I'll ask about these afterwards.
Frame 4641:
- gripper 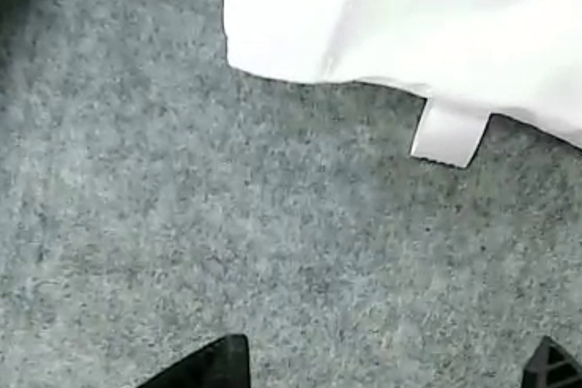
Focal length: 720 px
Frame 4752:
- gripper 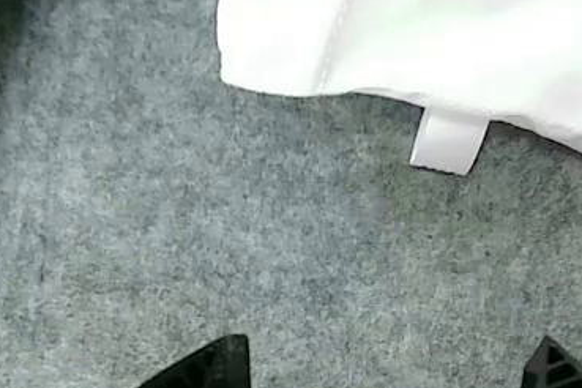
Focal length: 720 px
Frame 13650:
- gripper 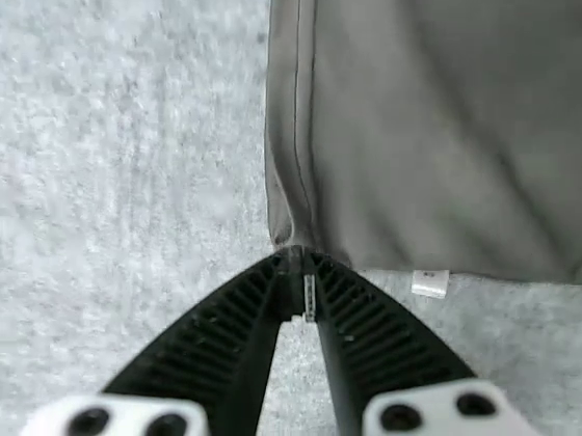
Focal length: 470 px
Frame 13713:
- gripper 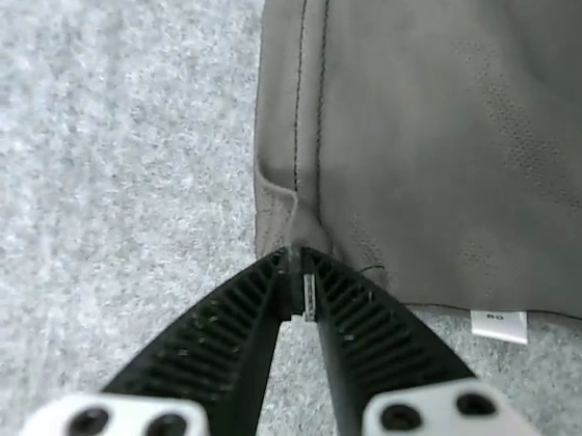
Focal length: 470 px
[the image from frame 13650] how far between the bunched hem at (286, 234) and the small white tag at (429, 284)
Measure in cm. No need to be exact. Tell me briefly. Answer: 7cm
